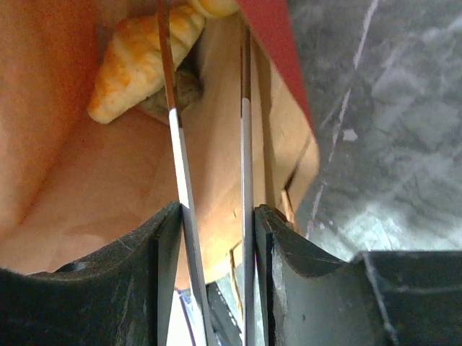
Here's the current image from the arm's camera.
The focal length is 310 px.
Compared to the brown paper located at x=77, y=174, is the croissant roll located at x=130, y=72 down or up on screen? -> Up.
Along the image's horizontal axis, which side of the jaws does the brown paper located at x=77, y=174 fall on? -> Left.
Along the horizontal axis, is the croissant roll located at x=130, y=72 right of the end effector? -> No.
